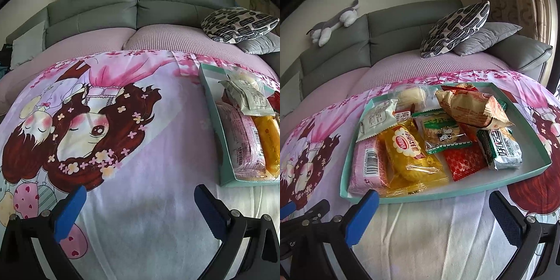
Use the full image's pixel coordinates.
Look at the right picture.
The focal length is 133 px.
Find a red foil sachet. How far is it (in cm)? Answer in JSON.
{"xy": [463, 162], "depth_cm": 17.0}
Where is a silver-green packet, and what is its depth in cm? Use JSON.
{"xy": [501, 148], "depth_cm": 14.7}
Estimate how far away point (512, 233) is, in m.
0.063
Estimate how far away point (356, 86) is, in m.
0.454
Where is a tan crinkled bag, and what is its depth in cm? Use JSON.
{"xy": [471, 108], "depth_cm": 14.2}
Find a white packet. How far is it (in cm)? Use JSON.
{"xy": [379, 118], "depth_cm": 16.6}
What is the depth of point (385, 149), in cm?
17.7
